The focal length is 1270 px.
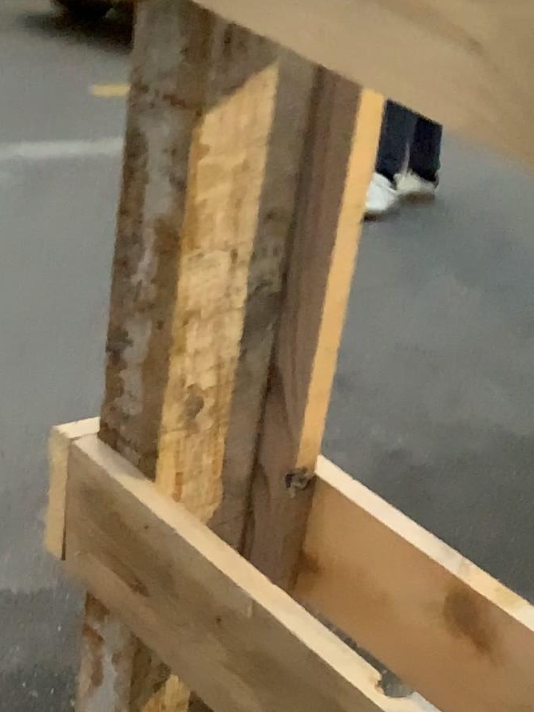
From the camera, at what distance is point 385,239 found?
13.6 ft

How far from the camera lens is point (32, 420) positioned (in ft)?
8.76

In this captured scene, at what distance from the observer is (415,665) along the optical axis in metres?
1.09

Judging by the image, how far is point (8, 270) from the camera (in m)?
3.58

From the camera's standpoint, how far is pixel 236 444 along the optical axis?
1.12m

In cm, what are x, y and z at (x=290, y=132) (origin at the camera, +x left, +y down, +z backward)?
(-2, -17, -101)

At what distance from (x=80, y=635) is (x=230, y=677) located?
230mm

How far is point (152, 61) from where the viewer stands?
96cm

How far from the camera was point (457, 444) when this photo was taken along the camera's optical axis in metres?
2.74

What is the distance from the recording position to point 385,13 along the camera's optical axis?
78cm

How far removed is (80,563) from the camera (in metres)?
1.10

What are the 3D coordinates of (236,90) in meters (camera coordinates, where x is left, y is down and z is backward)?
(0.02, -0.19, -0.96)

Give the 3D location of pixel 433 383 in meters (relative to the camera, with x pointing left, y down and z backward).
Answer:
(-0.39, 0.07, -3.07)
